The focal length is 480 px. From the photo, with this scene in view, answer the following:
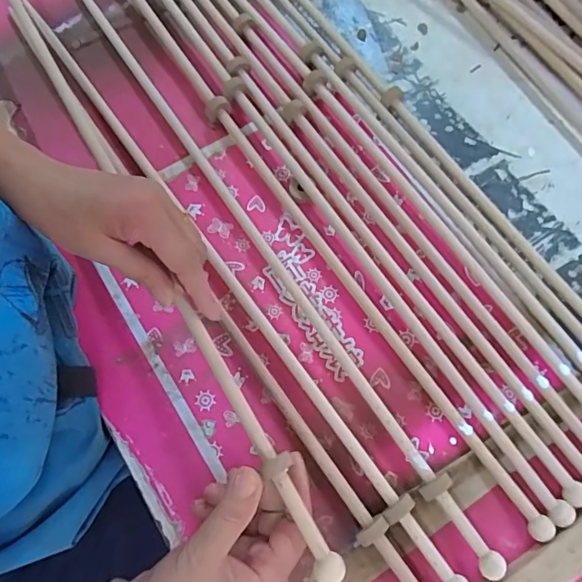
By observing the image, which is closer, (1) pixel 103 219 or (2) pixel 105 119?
(1) pixel 103 219

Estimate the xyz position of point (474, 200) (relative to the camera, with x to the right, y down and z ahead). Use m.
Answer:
(0.174, -0.086, 0.457)

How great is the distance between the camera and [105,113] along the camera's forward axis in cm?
49.9

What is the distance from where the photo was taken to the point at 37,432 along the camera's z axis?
314 millimetres

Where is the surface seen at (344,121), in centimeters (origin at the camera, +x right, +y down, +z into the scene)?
(5.4, -17.0, 48.8)

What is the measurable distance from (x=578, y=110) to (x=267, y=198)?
329mm

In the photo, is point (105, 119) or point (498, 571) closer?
point (498, 571)

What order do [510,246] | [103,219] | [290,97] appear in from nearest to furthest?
[103,219], [510,246], [290,97]

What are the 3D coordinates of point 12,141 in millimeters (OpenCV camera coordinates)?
(-189, -101, 334)

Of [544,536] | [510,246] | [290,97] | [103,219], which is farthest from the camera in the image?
[290,97]

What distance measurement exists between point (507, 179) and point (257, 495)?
375mm

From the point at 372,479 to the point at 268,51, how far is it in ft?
1.40

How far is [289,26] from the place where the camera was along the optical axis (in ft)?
1.71

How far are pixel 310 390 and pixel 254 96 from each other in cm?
29.5

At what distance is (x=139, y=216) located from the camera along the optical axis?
1.014 ft

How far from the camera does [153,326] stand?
42.8 cm

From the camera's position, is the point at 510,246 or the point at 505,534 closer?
the point at 505,534

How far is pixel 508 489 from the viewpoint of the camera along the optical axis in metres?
0.37

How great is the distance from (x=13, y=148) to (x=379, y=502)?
0.37m

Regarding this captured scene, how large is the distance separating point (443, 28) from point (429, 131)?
136 millimetres

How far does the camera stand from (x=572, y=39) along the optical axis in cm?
50.0

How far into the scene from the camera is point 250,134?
0.49m

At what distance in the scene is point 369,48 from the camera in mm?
526
